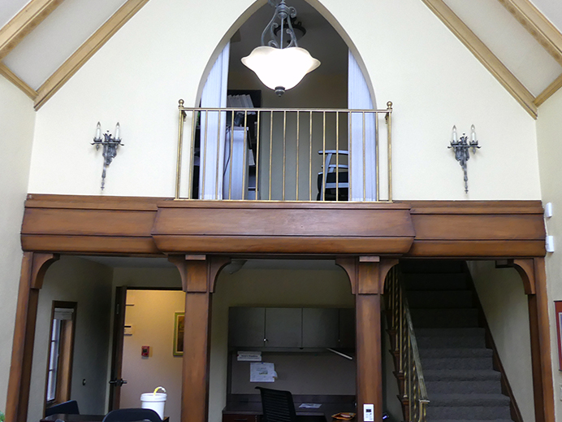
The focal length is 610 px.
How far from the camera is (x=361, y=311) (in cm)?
490

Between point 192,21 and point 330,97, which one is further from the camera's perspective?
point 330,97

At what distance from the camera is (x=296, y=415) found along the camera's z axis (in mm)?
6263

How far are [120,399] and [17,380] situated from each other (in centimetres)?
467

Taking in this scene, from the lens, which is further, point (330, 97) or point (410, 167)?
point (330, 97)

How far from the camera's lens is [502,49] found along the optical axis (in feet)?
16.7

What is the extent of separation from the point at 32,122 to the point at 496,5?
3976mm

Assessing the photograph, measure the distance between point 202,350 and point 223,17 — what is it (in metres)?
2.89

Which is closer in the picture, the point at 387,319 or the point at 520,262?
the point at 520,262

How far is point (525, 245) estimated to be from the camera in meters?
4.99

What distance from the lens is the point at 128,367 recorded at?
950 cm

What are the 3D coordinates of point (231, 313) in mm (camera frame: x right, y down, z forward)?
(-617, 1265, 7563)

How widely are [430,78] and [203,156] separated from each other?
209 cm

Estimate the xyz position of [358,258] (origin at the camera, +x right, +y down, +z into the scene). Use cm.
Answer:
(63, 39, 492)

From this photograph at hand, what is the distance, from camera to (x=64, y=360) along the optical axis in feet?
22.0

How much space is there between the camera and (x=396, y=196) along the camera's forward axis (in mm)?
5107

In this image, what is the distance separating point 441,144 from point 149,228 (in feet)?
8.44

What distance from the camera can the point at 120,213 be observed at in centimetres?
509

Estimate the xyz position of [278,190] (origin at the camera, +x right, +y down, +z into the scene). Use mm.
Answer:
(-38, -282, 8388)

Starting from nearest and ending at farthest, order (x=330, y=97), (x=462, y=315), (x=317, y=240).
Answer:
1. (x=317, y=240)
2. (x=462, y=315)
3. (x=330, y=97)

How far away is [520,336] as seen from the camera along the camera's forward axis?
5.78 meters

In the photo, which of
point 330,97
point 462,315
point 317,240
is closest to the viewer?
point 317,240

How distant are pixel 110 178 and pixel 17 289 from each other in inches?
46.5
